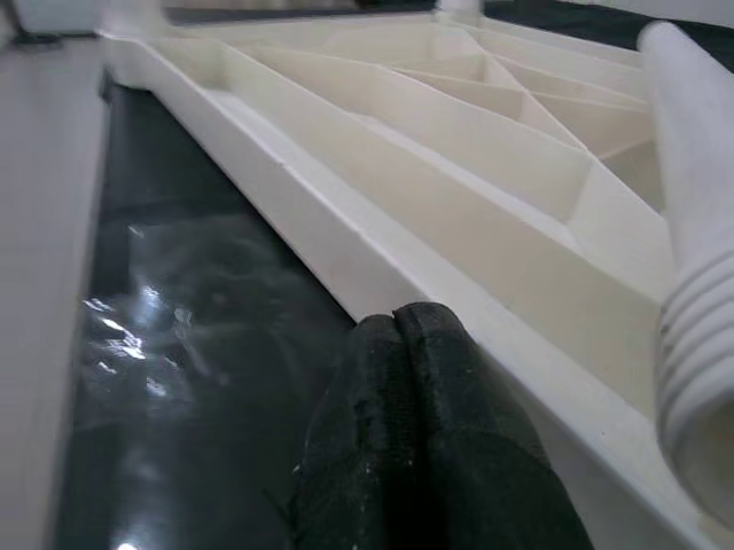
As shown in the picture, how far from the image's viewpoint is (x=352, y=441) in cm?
6.1

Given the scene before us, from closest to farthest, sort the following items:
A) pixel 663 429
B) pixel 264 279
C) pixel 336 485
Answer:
pixel 336 485 < pixel 663 429 < pixel 264 279

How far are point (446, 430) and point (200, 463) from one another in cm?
8.5

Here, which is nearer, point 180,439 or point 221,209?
point 180,439

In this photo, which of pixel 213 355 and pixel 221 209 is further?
pixel 221 209

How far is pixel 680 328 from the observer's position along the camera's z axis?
8.7cm

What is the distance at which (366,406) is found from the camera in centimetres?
6.5

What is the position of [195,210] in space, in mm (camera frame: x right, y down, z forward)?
(-80, -29, 213)

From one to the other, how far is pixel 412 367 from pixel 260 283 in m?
0.111

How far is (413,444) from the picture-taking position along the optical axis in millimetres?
62

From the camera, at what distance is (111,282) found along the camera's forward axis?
0.172 meters

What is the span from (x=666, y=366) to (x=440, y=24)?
0.354 meters

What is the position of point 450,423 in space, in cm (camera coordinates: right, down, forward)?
(1.1, 2.0, 6.2)

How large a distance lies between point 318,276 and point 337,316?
16mm

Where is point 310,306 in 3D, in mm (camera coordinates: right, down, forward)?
(-21, 11, 161)

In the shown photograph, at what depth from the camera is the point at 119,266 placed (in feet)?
0.591

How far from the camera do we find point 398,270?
114mm

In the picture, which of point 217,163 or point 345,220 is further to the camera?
point 217,163

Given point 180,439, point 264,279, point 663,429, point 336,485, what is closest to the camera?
point 336,485

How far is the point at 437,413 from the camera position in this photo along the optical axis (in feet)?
0.209

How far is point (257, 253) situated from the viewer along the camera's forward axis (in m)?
0.187

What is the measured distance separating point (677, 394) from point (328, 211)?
9.6 cm

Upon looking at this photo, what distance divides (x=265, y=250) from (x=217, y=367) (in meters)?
0.059
